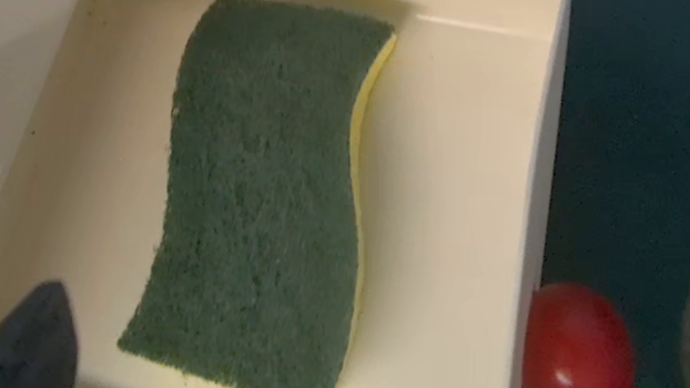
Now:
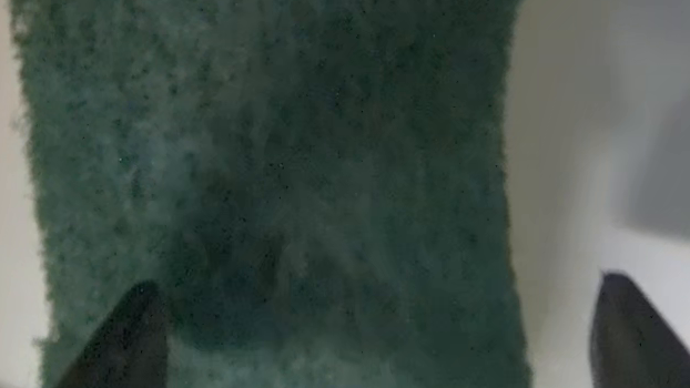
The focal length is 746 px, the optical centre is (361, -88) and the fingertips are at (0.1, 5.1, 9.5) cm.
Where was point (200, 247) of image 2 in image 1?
[232, 198]
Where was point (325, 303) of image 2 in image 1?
[283, 231]
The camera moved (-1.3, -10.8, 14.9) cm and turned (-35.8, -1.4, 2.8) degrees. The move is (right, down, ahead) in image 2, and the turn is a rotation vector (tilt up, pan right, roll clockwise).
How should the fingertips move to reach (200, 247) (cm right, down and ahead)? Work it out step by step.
Same point in image 1: (232, 198)
Lens distortion: small
Without the rotation = (232, 198) rotated by (35.8, 1.4, -2.8) degrees = (258, -280)
Shift in y = -280 - 247 = -527 px
Pixels from centre = -280 - (-88) = -192 px
Depth = (focal length * move down - pixels from centre * move ahead) / shift = (746 * (-10.8) - (-192) * 14.9) / (-527) = (-8056.8 - (-2860.8)) / (-527) = -5196 / (-527) = 9.9 cm
Right of the camera: about -2.1 cm
Down from the camera: about 4.1 cm
Offset = (right, down, depth) - fingertips = (-2.1, 4.1, 9.9) - (0.1, 5.1, 9.5) = (-2.2, -1.0, 0.4) cm
Would closing now pinch that exact spot? maybe
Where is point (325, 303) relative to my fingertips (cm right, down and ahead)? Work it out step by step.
Same point in image 1: (283, 231)
Lens distortion: small
Without the rotation = (283, 231) rotated by (35.8, 1.4, -2.8) degrees = (309, -253)
Shift in y = -253 - 303 = -556 px
Pixels from centre = -253 - (-88) = -165 px
Depth = (focal length * move down - pixels from centre * move ahead) / shift = (746 * (-10.8) - (-165) * 14.9) / (-556) = (-8056.8 - (-2458.5)) / (-556) = -5598.3 / (-556) = 10.1 cm
Right of the camera: about -0.5 cm
Down from the camera: about 5.0 cm
Offset = (right, down, depth) - fingertips = (-0.5, 5.0, 10.1) - (0.1, 5.1, 9.5) = (-0.6, -0.1, 0.6) cm
Would closing now pinch that exact spot? maybe
